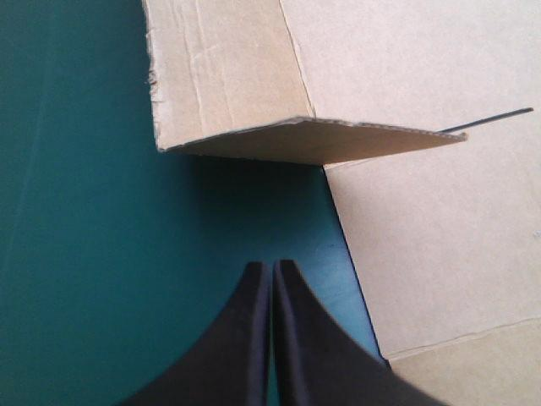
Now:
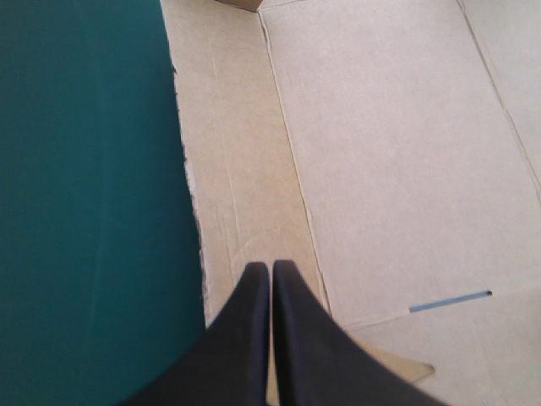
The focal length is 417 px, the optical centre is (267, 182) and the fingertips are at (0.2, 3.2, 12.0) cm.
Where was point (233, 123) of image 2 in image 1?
out of view
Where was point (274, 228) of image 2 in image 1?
[250, 43]
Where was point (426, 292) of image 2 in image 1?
[447, 114]
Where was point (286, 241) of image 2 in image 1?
[266, 62]
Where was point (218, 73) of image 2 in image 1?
out of view
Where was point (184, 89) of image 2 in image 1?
out of view
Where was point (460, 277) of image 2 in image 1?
[490, 96]
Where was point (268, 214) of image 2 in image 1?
[242, 25]
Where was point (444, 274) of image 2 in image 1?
[469, 93]
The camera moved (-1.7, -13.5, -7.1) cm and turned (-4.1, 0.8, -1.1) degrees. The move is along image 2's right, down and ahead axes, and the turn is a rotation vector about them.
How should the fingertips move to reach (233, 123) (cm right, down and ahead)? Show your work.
In image 1: out of view, so can't triangulate
Estimated depth ≈ 32.8 cm
Right of the camera = (x - centre x) * depth / focal length = (233 - 267) * 32.8 / 417 = -2.7 cm
Down from the camera = (y - centre y) * depth / focal length = (123 - 182) * 32.8 / 417 = -4.6 cm
Offset = (right, down, depth) - fingertips = (-2.7, -4.6, 32.8) - (0.2, 3.2, 12.0) = (-2.9, -7.8, 20.8) cm
Between the fingers? no
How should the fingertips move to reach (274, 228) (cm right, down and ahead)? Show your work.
In image 1: (250, 43)
Lens distortion: small
With the camera's turn undone = (250, 43) rotated by (4.1, -0.8, 1.1) degrees = (247, 9)
Parallax in y = 9 - 228 = -219 px
Pixels from centre = 9 - 182 = -173 px
Depth = (focal length * move down - pixels from centre * move ahead) / parallax = (417 * (-13.5) - (-173) * (-7.1)) / (-219) = (-5629.5 - 1228.3) / (-219) = -6857.8 / (-219) = 31.3 cm
Right of the camera = (x - centre x) * depth / focal length = (274 - 267) * 31.3 / 417 = 0.5 cm
Down from the camera = (y - centre y) * depth / focal length = (228 - 182) * 31.3 / 417 = 3.5 cm
Offset = (right, down, depth) - fingertips = (0.5, 3.5, 31.3) - (0.2, 3.2, 12.0) = (0.3, 0.3, 19.3) cm
Between the fingers? no
